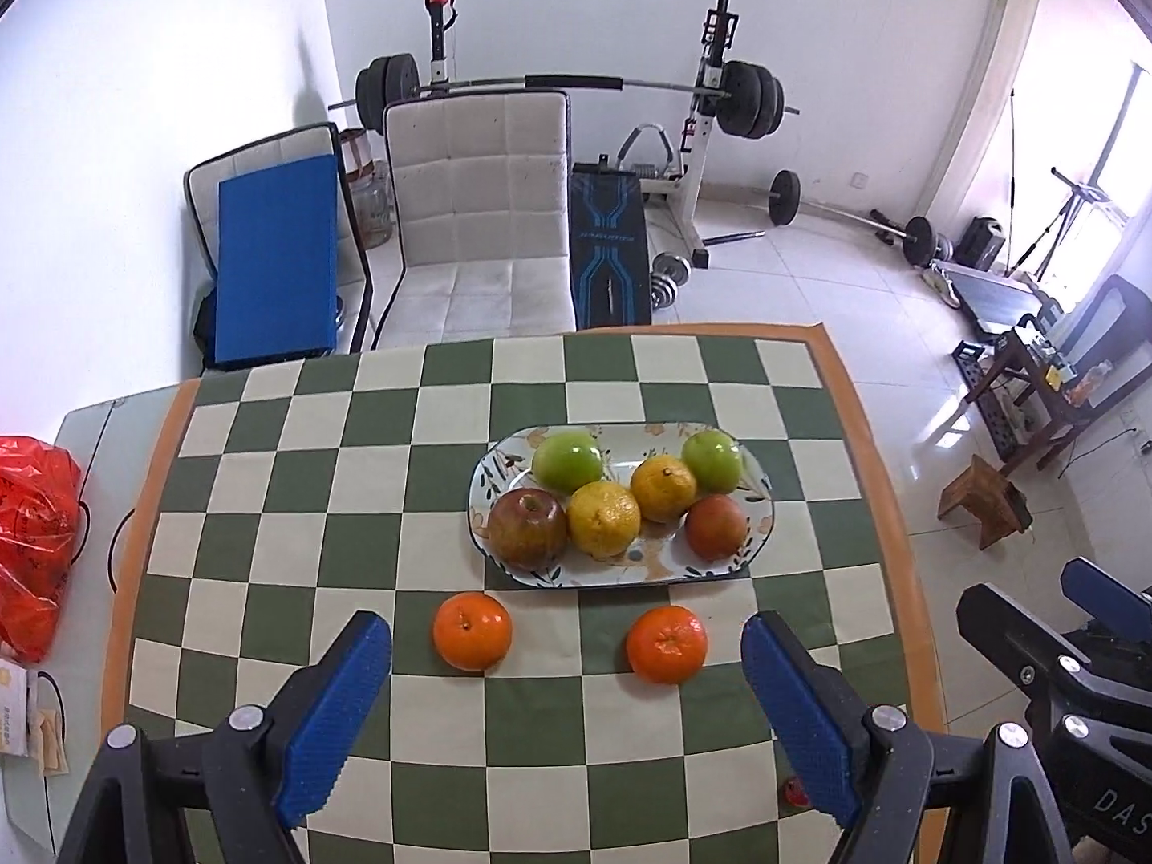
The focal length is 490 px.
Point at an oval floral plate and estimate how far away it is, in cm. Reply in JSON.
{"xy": [760, 524], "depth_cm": 42.2}
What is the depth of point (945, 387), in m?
1.562
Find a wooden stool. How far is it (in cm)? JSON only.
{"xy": [985, 500], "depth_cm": 108.3}
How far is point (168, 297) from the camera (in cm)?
77.9
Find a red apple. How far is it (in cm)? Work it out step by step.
Pixel: (528, 528)
Edges: (484, 529), (569, 529)
Size in pixels = 569 - 484 = 85 px
Actual size: about 6.7 cm
Depth = focal length * actual size / size in pixels = 490 * 6.7 / 85 = 38.6 cm
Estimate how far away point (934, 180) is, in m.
1.734
